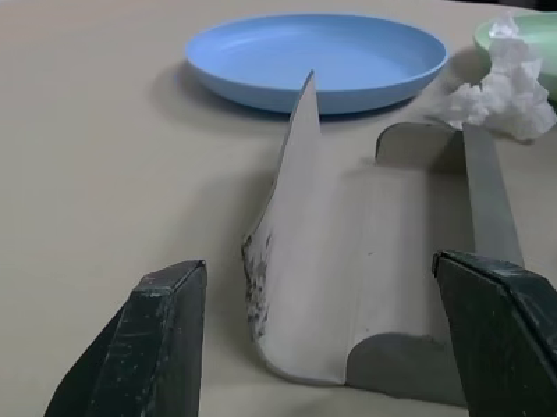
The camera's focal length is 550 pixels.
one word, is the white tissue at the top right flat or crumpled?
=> Crumpled
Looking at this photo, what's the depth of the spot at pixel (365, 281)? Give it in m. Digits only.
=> 0.190
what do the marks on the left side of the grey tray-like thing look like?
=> They're dark, blotchy smudges near its bottom left edge.
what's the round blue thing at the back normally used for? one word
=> Eating
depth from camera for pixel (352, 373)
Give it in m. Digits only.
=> 0.142
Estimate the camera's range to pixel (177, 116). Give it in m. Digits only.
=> 0.323
